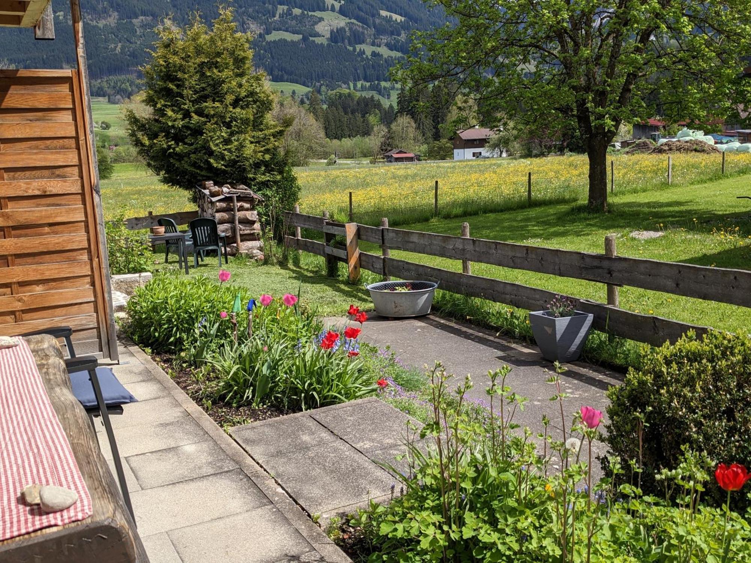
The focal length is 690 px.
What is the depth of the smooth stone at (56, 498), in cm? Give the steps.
Edge pixels: (39, 498), (78, 498)
True span ≈ 7.5 cm
Span in the image = 78 - 39 = 39 px
Distance = focal length × true span / span in the image = 690 × 7.5 / 39 = 132.7 cm
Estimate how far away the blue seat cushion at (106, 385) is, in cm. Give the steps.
Edge pixels: (69, 374), (137, 401)
True span ≈ 36.3 cm
Span in the image = √((137 - 69)² + (401 - 374)²) = 73 px
Distance = focal length × true span / span in the image = 690 × 36.3 / 73 = 343.1 cm
